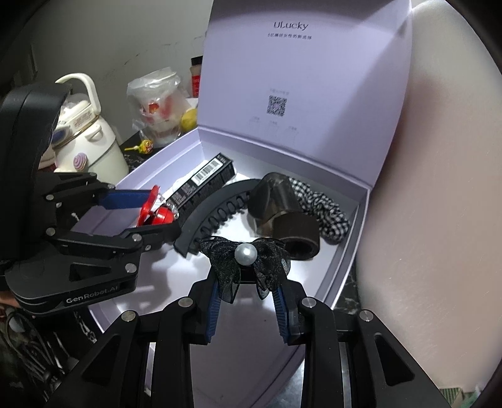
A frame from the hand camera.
[INFO] object width the pearl: 12mm
[INFO] depth reading for the fan: 154mm
[INFO] Euclidean the pearl located at [246, 255]–the fan located at [153, 210]: 103mm
